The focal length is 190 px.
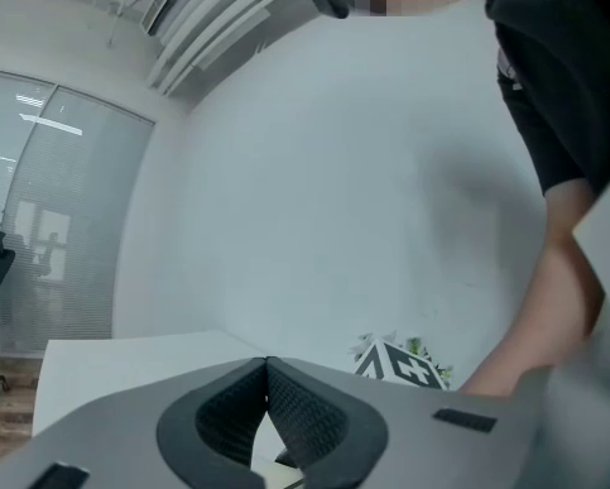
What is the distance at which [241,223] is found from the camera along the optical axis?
76.8 centimetres

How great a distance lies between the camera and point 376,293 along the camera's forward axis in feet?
1.49

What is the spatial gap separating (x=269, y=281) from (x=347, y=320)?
0.949 ft

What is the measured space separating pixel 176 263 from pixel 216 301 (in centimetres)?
55.8

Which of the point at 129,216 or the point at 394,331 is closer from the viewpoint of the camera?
the point at 394,331

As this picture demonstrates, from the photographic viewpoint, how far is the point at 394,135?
512 mm

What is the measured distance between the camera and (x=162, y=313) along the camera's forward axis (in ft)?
3.55

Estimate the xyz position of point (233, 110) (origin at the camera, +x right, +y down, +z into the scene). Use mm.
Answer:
(-418, -875, 1058)

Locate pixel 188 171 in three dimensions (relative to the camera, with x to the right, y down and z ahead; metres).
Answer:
(-0.840, -0.579, 1.236)

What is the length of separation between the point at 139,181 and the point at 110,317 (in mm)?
1272

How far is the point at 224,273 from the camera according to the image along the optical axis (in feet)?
2.51

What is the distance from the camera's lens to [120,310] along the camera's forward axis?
111.4cm

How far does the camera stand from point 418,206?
1.470 ft

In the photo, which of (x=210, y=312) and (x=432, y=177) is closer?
(x=432, y=177)

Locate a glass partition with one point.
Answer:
(53, 228)

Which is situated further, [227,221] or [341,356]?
[227,221]

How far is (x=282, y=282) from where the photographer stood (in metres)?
0.60

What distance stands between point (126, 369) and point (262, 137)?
38.83 inches
